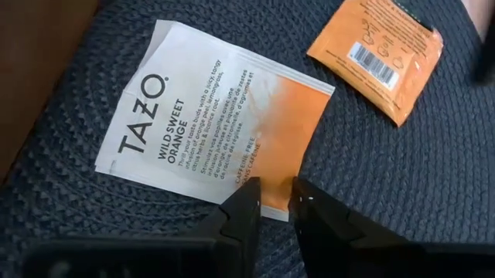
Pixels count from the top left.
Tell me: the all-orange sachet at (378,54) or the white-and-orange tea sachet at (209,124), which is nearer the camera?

white-and-orange tea sachet

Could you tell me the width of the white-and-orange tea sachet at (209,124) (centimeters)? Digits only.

8.9

